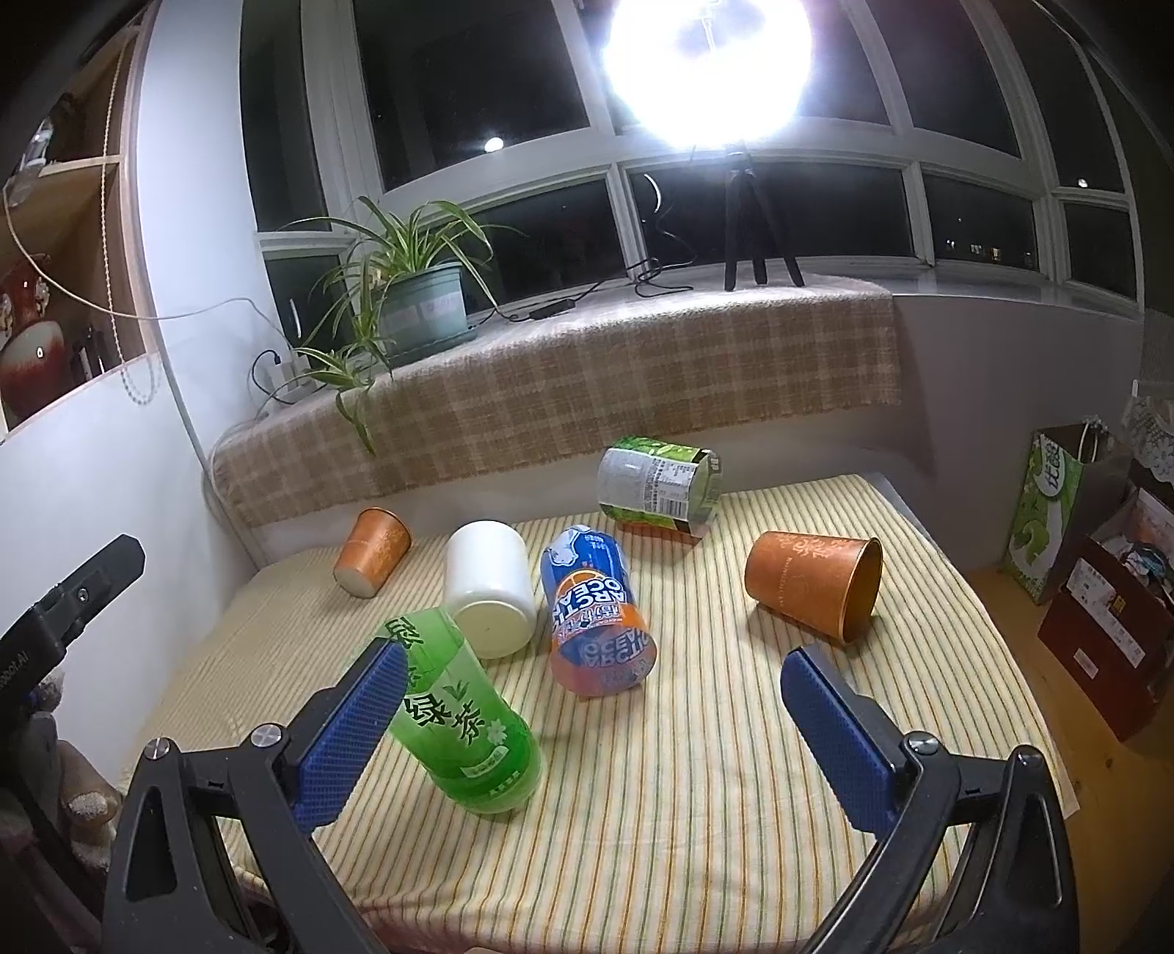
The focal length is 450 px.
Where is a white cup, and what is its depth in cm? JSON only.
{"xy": [490, 588], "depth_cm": 30.5}
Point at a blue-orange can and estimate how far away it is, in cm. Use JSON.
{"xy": [593, 612], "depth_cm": 26.8}
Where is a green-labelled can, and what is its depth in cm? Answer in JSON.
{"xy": [657, 489], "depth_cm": 38.7}
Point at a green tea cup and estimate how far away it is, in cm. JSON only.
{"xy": [458, 723], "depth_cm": 17.9}
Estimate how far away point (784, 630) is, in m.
0.29
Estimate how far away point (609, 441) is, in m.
0.48
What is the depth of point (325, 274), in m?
0.93
